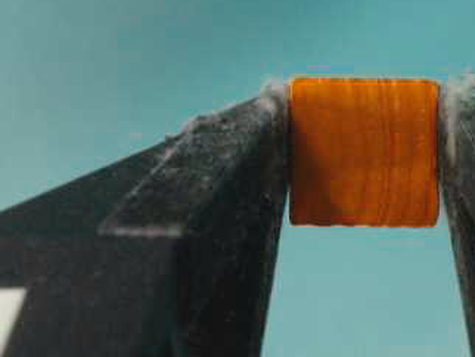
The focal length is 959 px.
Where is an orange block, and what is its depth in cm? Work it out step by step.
Location: (366, 149)
Edges: (364, 78), (364, 226)
Apparent size = 226 - 78 = 148 px
Actual size ≈ 2.2 cm
Depth = focal length * actual size / apparent size = 959 * 2.2 / 148 = 14.3 cm
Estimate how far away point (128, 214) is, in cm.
9.4
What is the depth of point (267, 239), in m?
0.132
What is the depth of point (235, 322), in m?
0.121
